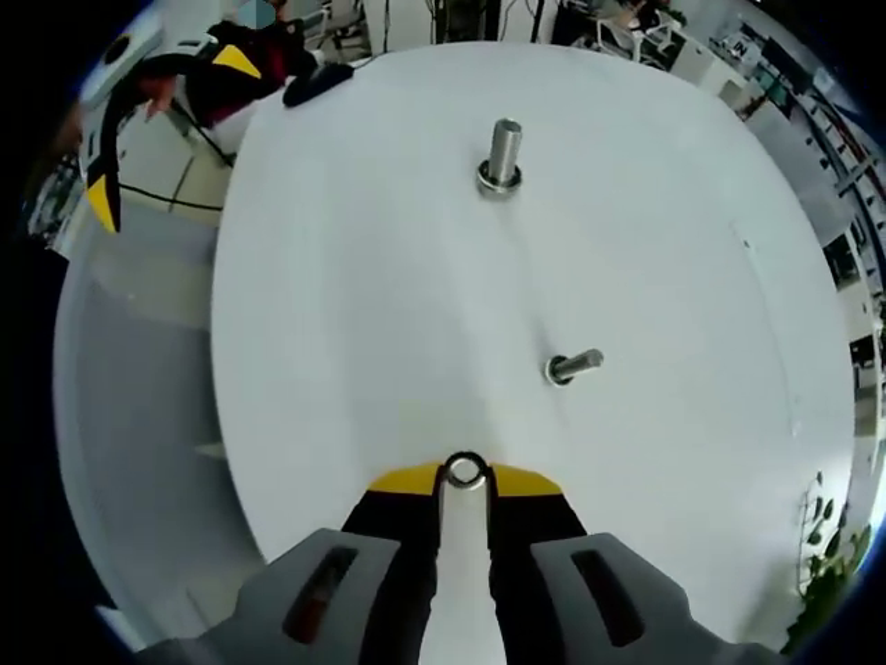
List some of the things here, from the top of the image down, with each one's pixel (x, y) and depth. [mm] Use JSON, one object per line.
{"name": "silver metal bolt", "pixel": [499, 176], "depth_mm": 193}
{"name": "silver metal bolt", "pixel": [559, 370], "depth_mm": 169}

